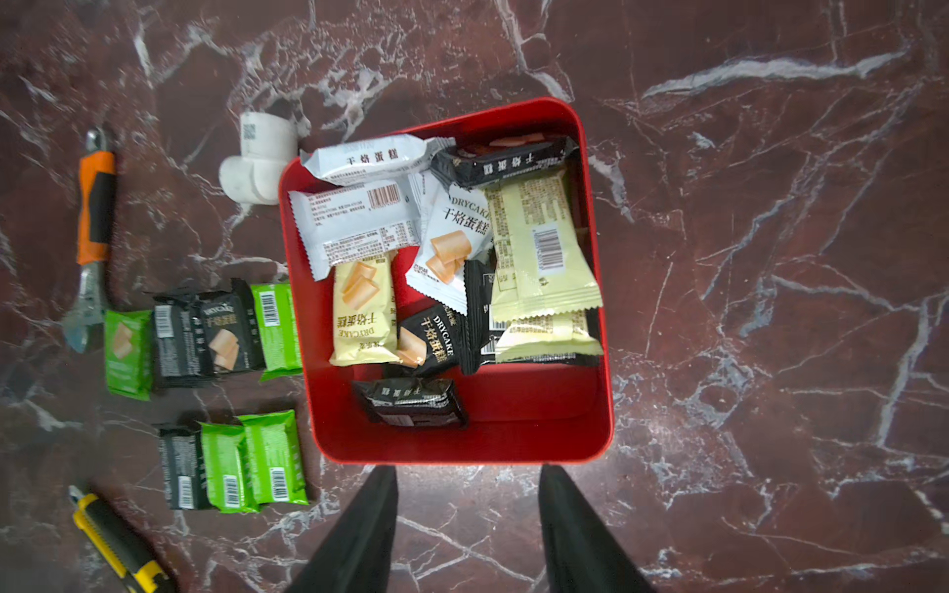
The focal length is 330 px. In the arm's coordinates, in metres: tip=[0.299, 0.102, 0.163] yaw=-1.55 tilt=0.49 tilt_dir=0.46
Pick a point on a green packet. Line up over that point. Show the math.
Green packet: pixel (278, 483)
Spot straight below the gripper: (514, 363)
Offset right in the picture ≈ -0.197 m
Offset up in the picture ≈ -0.106 m
Picture right, in the arm's axes = (cos(yaw), sin(yaw)) = (cos(-1.55), sin(-1.55)) = (0.021, -1.000)
Picture up, in the arm's axes = (-sin(yaw), cos(yaw)) = (1.000, 0.021)
Move = offset right · picture right + offset up · picture up = -0.197 · (0.021, -1.000) + (-0.106) · (1.000, 0.021) = (-0.110, 0.195) m
New position = tip + move = (0.299, 0.102) + (-0.110, 0.195) = (0.189, 0.297) m
Length of the move = √((-0.110)² + 0.195²) = 0.224 m
Already lined up (within 0.02 m)? 0.224 ≥ 0.02, so no
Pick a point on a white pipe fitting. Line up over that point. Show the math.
White pipe fitting: pixel (248, 174)
Spot straight below the gripper: (514, 363)
Offset right in the picture ≈ -0.190 m
Offset up in the picture ≈ 0.126 m
Picture right, in the arm's axes = (cos(yaw), sin(yaw)) = (cos(-1.55), sin(-1.55)) = (0.021, -1.000)
Picture up, in the arm's axes = (-sin(yaw), cos(yaw)) = (1.000, 0.021)
Move = offset right · picture right + offset up · picture up = -0.190 · (0.021, -1.000) + 0.126 · (1.000, 0.021) = (0.122, 0.193) m
New position = tip + move = (0.299, 0.102) + (0.122, 0.193) = (0.421, 0.295) m
Length of the move = √(0.122² + 0.193²) = 0.228 m
Already lined up (within 0.02 m)? 0.228 ≥ 0.02, so no
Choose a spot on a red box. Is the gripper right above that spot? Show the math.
Red box: pixel (539, 408)
Spot straight below the gripper: (514, 363)
Offset right in the picture ≈ 0.017 m
Offset up in the picture ≈ -0.030 m
Picture right, in the arm's axes = (cos(yaw), sin(yaw)) = (cos(-1.55), sin(-1.55)) = (0.021, -1.000)
Picture up, in the arm's axes = (-sin(yaw), cos(yaw)) = (1.000, 0.021)
Move = offset right · picture right + offset up · picture up = 0.017 · (0.021, -1.000) + (-0.030) · (1.000, 0.021) = (-0.030, -0.018) m
New position = tip + move = (0.299, 0.102) + (-0.030, -0.018) = (0.269, 0.084) m
Length of the move = √((-0.030)² + (-0.018)²) = 0.035 m
Lined up (within 0.02 m)? 0.035 ≥ 0.02, so no
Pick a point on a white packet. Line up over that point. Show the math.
White packet: pixel (351, 163)
Spot straight below the gripper: (514, 363)
Offset right in the picture ≈ -0.085 m
Offset up in the picture ≈ 0.115 m
Picture right, in the arm's axes = (cos(yaw), sin(yaw)) = (cos(-1.55), sin(-1.55)) = (0.021, -1.000)
Picture up, in the arm's axes = (-sin(yaw), cos(yaw)) = (1.000, 0.021)
Move = offset right · picture right + offset up · picture up = -0.085 · (0.021, -1.000) + 0.115 · (1.000, 0.021) = (0.113, 0.087) m
New position = tip + move = (0.299, 0.102) + (0.113, 0.087) = (0.412, 0.189) m
Length of the move = √(0.113² + 0.087²) = 0.143 m
Already lined up (within 0.02 m)? 0.143 ≥ 0.02, so no
